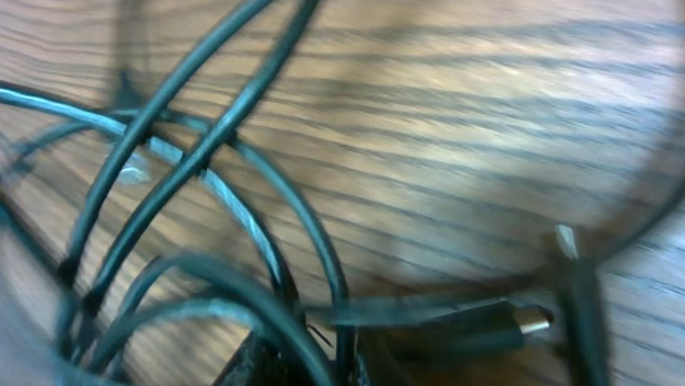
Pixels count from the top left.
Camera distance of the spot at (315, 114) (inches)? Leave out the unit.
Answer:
5.3
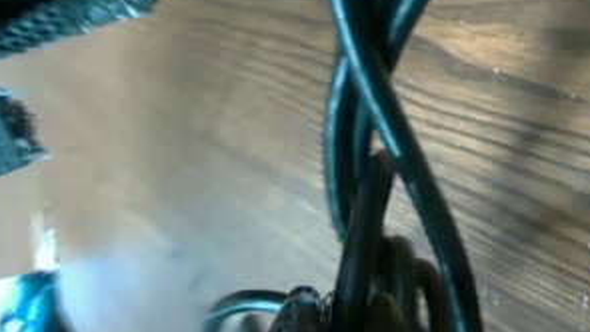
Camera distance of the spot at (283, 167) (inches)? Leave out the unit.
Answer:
10.9
